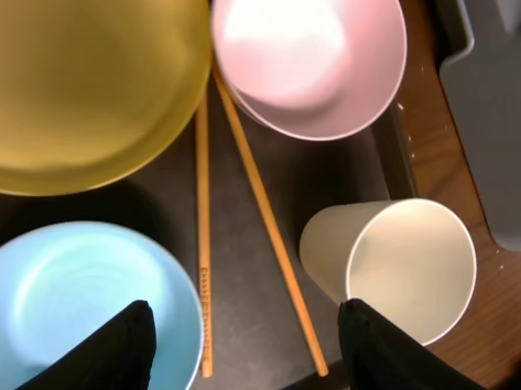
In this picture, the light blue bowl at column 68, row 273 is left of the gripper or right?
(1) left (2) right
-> 1
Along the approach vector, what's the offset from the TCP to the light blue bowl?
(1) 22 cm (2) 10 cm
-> 2
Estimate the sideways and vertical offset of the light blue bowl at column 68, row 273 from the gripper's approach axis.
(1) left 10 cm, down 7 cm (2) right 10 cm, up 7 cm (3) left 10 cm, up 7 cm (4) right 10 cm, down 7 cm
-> 1
